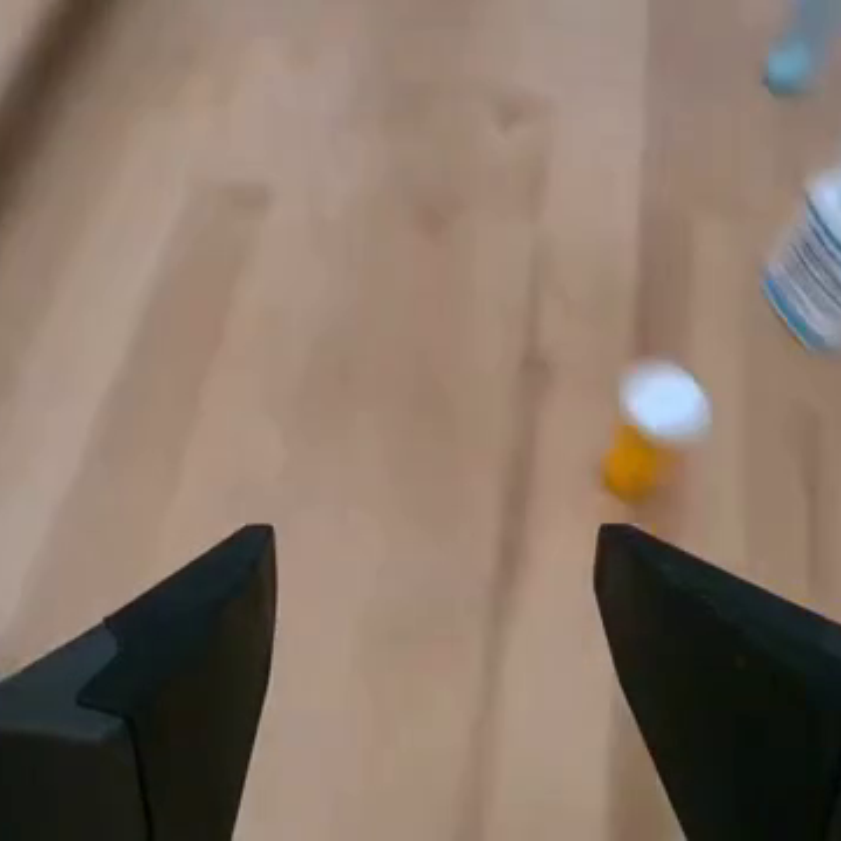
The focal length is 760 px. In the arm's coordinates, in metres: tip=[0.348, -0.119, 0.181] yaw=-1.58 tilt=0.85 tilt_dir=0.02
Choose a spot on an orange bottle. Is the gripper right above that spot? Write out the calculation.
Orange bottle: at (645, 431)
Spot straight below the gripper: (412, 732)
Offset right in the image ≈ 0.080 m
Offset up in the image ≈ 0.087 m
Image right, in the arm's axes = (cos(yaw), sin(yaw)) = (cos(-1.58), sin(-1.58)) = (-0.009, -1.000)
Image up, in the arm's axes = (-sin(yaw), cos(yaw)) = (1.000, -0.009)
Move = offset right × image right + offset up × image up = 0.080 × (-0.009, -1.000) + 0.087 × (1.000, -0.009) = (0.086, -0.081) m
New position = tip + move = (0.348, -0.119) + (0.086, -0.081) = (0.434, -0.200) m
Length of the move = √(0.086² + (-0.081)²) = 0.118 m
Lined up (within 0.02 m)? 0.118 ≥ 0.02, so no
